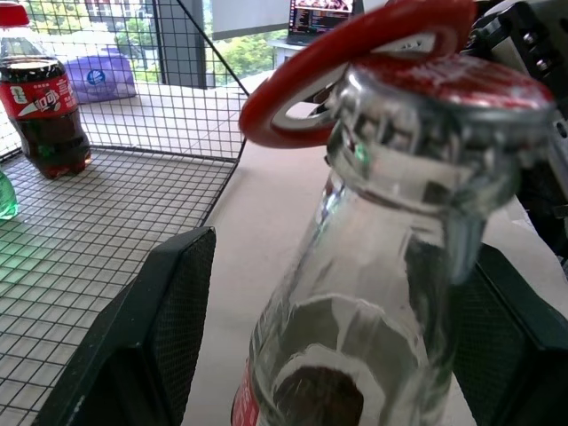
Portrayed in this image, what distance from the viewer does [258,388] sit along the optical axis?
0.290ft

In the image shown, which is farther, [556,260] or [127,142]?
[127,142]

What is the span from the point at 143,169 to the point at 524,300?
38.0 centimetres

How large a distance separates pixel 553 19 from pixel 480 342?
130mm

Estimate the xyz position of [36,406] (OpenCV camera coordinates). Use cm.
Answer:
(-12.3, 9.6, 17.4)

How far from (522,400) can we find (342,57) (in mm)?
69

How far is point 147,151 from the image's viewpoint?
0.413 meters

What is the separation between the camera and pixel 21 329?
211 millimetres

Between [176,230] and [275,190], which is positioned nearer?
[176,230]

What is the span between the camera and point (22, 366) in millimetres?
192

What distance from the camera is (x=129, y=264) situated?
0.260 metres

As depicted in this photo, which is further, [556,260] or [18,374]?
[556,260]

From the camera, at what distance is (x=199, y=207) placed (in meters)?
0.328

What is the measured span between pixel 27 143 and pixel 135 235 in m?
0.154

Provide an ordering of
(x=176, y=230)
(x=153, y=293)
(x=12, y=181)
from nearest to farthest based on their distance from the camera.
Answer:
1. (x=153, y=293)
2. (x=176, y=230)
3. (x=12, y=181)

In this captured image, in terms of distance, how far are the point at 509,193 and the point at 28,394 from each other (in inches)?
8.98

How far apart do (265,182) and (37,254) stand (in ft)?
0.683

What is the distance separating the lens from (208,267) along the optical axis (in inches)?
3.62

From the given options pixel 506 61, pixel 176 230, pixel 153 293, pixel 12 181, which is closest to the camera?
pixel 153 293

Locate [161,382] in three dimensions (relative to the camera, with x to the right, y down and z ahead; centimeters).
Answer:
(-2.2, 3.0, 6.3)

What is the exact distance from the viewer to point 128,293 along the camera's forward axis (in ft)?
0.218

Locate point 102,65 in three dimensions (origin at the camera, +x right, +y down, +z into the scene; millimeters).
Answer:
(-279, -230, 537)

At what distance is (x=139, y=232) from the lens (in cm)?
29.2
